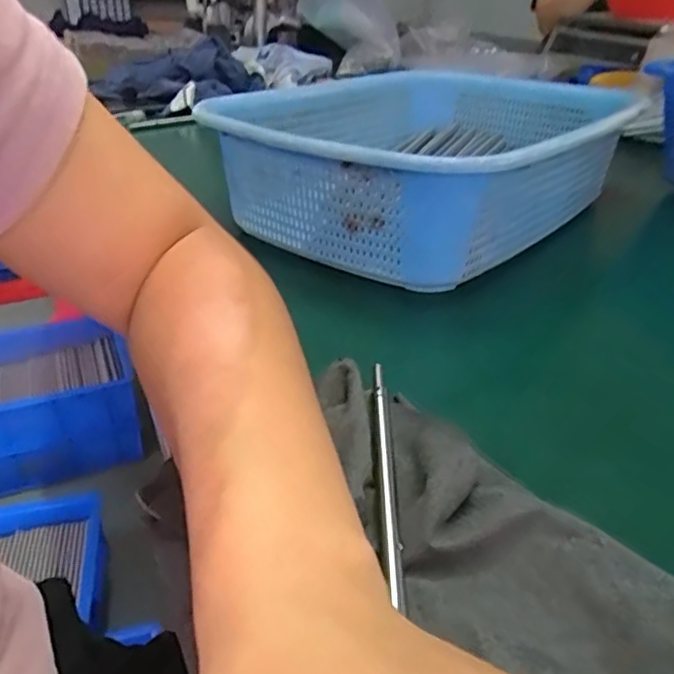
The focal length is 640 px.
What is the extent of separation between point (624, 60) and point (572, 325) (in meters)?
0.38

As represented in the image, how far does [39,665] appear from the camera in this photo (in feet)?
0.95

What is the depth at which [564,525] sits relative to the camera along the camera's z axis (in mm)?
214

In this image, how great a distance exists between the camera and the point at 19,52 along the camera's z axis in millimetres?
220

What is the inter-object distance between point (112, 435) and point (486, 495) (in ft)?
3.64

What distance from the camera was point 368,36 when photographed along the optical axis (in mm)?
1054

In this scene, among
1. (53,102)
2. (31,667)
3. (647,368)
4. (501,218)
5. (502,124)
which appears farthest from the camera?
(647,368)

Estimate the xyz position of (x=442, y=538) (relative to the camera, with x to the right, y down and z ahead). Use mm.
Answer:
(35, 66, 210)

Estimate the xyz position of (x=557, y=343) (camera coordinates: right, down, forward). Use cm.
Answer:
(27.9, 0.8, 81.1)

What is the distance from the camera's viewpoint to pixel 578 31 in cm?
96.2

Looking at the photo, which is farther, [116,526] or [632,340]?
[116,526]

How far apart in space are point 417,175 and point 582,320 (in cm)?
49.7

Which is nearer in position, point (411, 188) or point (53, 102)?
point (53, 102)

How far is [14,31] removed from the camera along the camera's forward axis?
219 mm

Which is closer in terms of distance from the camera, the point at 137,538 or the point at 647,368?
the point at 647,368

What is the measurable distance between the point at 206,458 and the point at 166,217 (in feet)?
0.41

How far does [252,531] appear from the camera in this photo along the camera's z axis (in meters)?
0.17

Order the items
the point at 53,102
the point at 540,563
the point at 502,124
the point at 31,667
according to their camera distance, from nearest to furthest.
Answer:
1. the point at 540,563
2. the point at 53,102
3. the point at 31,667
4. the point at 502,124

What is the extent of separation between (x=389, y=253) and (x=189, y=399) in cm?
20.3

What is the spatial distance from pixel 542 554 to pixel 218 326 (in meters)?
0.14

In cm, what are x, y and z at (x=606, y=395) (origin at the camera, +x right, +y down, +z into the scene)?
(33.1, 7.2, 78.4)

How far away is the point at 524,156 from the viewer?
344mm

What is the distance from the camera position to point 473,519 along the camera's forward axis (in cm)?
22.1
